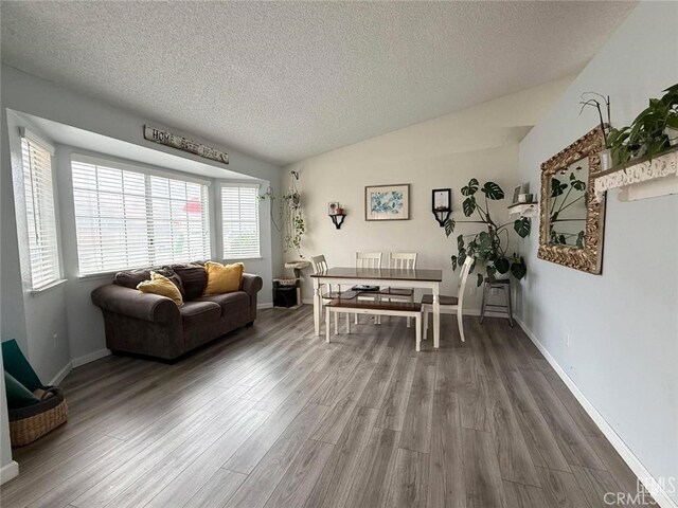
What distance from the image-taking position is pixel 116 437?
1954mm

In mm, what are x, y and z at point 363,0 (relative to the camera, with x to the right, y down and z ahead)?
(168, -1710, 2068)

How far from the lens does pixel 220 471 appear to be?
1656 millimetres

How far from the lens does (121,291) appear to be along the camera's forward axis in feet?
10.2

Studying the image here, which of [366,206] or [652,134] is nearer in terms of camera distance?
[652,134]

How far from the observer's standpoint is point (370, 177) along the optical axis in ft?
16.4

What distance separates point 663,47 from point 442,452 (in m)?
2.36

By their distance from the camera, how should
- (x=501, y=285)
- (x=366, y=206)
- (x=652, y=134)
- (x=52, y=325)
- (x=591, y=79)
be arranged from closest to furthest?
(x=652, y=134) < (x=591, y=79) < (x=52, y=325) < (x=501, y=285) < (x=366, y=206)

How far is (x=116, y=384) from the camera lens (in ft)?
8.70

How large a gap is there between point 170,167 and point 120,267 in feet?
4.70

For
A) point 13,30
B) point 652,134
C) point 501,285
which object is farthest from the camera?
point 501,285

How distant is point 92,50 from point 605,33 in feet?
14.0

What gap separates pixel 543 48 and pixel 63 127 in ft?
14.6

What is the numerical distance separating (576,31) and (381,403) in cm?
367

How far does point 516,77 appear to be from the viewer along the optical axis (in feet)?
12.0

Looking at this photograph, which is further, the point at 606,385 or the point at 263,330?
the point at 263,330

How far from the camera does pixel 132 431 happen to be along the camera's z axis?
201cm

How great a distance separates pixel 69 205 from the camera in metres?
3.07

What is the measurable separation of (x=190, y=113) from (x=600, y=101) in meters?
3.51

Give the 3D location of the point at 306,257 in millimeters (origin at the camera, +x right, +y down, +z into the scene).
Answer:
(-584, 67, 5547)

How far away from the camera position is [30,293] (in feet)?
7.68

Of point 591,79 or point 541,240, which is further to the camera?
point 541,240

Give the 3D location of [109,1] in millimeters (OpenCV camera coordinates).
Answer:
(-1306, -1439, 1748)
